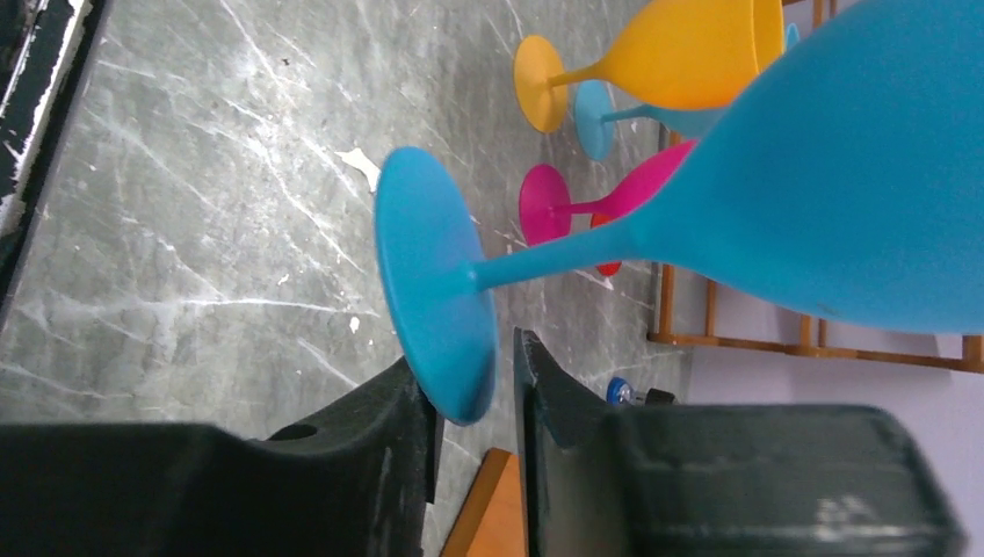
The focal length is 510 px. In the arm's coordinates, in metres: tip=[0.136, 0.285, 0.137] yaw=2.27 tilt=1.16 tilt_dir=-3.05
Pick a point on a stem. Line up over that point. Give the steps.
Stem: pixel (599, 246)
Going straight down, the gripper lands at: (263, 315)
Error right in the picture ≈ -0.002 m
Error up in the picture ≈ 0.027 m
Picture right, in the arm's axes = (cos(yaw), sin(yaw)) = (cos(2.27), sin(2.27)) = (-0.644, 0.765)
Picture up, in the arm's axes = (-sin(yaw), cos(yaw)) = (-0.765, -0.644)
Move = error right × picture right + error up × picture up = -0.002 × (-0.644, 0.765) + 0.027 × (-0.765, -0.644) = (-0.019, -0.019) m
Goal = tip + move = (0.136, 0.285) + (-0.019, -0.019) = (0.117, 0.266) m
Length of the move = √((-0.019)² + (-0.019)²) = 0.027 m
Lined up already (within 0.02 m)? 0.027 ≥ 0.02, so no
